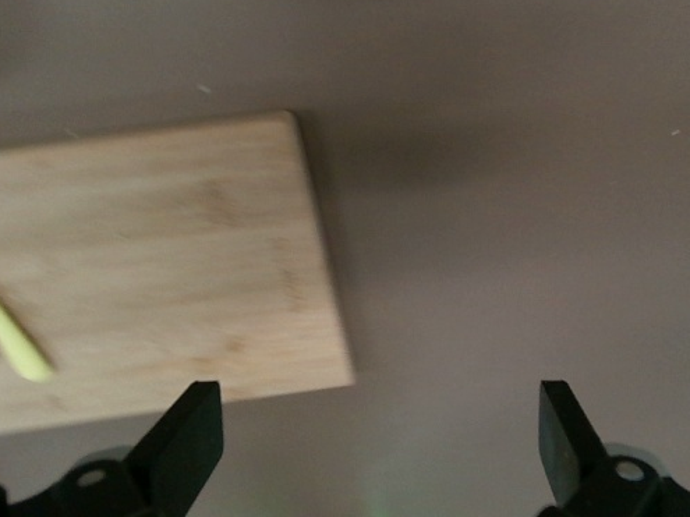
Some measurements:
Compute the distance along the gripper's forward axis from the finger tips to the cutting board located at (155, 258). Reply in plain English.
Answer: About 203 millimetres, forward only.
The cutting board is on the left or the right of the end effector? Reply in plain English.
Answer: Going by the photo, left.
